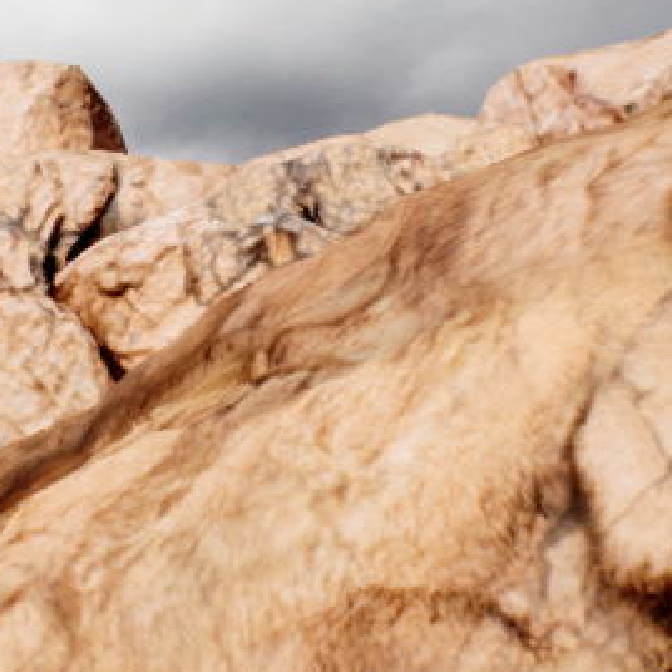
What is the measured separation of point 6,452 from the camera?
11.7 m

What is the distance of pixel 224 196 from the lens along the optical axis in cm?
4179

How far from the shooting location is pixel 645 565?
18.5 feet

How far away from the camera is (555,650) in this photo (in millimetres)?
5559

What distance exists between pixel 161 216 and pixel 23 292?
813 centimetres

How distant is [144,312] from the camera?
3832cm

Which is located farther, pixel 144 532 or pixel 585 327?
pixel 585 327

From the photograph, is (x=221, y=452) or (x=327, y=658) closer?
(x=327, y=658)

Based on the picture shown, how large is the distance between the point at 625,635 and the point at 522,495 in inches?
38.6

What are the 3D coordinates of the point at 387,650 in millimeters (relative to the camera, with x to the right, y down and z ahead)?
(268, 1975, 5606)

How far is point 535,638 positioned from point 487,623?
11.4 inches

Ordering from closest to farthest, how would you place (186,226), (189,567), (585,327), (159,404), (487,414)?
(189,567)
(487,414)
(585,327)
(159,404)
(186,226)

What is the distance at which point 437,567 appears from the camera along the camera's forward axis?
5518 millimetres

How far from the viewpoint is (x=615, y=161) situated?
8822 mm

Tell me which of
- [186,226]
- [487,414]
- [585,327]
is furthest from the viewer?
[186,226]

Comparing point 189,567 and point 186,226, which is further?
point 186,226

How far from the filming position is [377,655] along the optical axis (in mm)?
5616

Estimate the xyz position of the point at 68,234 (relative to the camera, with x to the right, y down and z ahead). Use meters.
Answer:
(-13.93, -5.26, 39.70)

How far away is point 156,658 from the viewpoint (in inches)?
208

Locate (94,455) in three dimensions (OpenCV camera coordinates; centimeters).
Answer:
(-301, 144, 977)

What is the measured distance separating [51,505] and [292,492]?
1789mm

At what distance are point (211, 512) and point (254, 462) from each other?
44 cm

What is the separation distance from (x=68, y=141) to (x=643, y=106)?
45.9 meters
